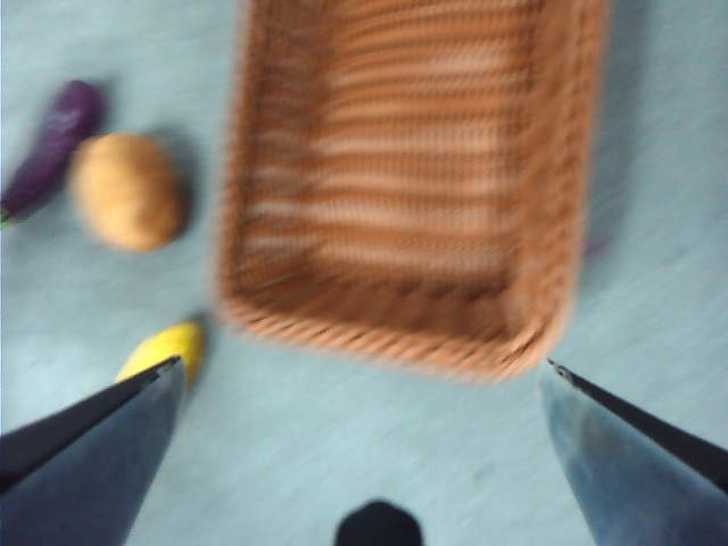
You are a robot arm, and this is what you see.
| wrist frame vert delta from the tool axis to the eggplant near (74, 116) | up by 40 millimetres |
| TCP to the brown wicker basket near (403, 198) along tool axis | 183 millimetres |
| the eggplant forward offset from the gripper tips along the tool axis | 303 millimetres |
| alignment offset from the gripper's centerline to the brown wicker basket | right by 18 millimetres, up by 3 millimetres |
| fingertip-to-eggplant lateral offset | left by 232 millimetres |
